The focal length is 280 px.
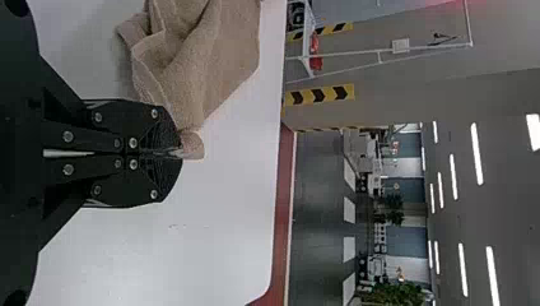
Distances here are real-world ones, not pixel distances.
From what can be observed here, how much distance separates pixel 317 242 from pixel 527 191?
9.419 feet

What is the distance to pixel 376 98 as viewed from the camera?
230.0 cm

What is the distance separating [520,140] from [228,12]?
4819 millimetres

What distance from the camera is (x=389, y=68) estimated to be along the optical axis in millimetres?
2179

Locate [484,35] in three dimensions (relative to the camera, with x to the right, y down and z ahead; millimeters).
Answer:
(1503, -834, 1957)

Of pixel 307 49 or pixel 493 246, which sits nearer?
pixel 307 49

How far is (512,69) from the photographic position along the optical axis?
1830 millimetres

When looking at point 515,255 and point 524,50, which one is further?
point 515,255

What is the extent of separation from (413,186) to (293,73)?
11562 mm

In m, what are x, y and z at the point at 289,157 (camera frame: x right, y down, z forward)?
(0.177, 0.064, 3.148)

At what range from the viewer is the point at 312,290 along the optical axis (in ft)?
12.404

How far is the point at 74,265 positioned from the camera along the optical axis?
0.232 m

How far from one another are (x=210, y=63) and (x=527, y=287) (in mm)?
5257

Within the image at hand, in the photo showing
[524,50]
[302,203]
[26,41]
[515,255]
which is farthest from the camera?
[515,255]

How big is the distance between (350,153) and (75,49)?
23.543 feet

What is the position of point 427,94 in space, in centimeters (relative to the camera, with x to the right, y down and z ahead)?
(121.9, -45.3, 218.7)

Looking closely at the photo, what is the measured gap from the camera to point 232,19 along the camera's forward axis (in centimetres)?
48.3

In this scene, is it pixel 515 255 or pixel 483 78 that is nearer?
pixel 483 78

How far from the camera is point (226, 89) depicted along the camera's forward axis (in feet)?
1.483

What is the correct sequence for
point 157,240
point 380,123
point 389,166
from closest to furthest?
point 157,240 → point 380,123 → point 389,166

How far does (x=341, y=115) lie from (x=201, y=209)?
2.429 m

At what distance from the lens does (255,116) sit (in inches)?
21.97

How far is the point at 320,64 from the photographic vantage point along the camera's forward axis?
2.249 m
